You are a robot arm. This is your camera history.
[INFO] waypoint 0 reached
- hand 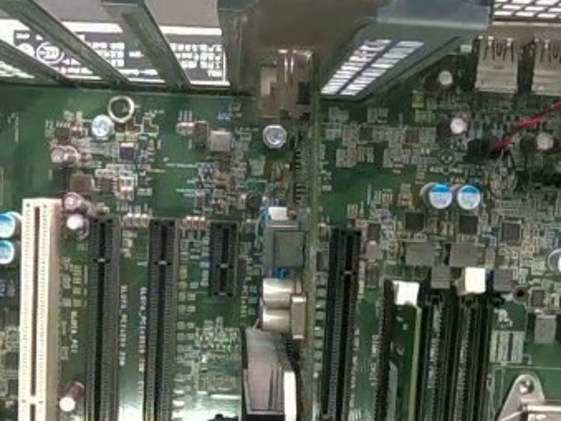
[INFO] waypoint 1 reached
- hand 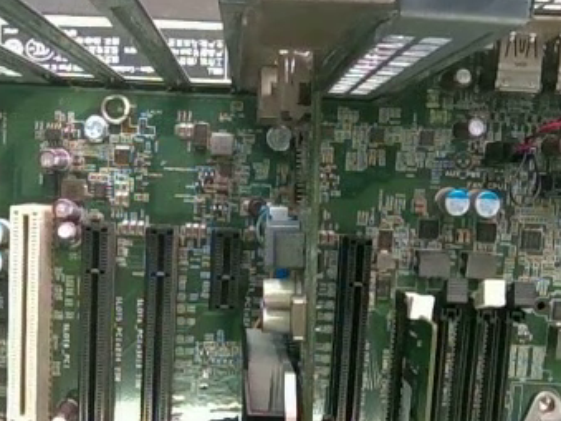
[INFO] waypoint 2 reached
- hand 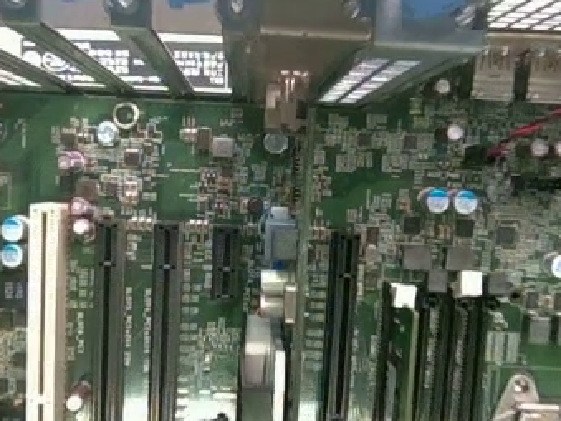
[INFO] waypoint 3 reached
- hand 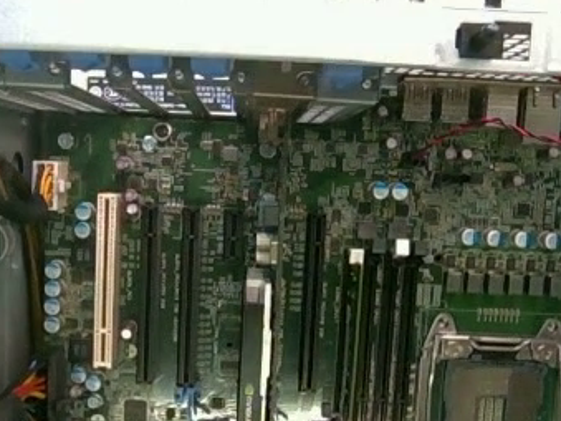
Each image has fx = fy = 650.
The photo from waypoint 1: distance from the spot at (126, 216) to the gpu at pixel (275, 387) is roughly 9.2 centimeters
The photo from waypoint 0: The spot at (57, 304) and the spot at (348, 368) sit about 10.2 centimeters from each other.
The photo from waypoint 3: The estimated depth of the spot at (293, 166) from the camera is 32.5 centimeters.
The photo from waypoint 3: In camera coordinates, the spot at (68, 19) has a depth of 16.9 centimeters.
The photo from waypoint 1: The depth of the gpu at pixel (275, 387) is 13.6 centimeters.
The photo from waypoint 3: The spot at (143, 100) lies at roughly 26.0 centimeters from the camera.
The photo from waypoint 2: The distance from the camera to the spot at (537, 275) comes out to 23.5 centimeters.
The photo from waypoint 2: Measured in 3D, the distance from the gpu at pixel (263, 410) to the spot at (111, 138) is 11.4 centimeters.
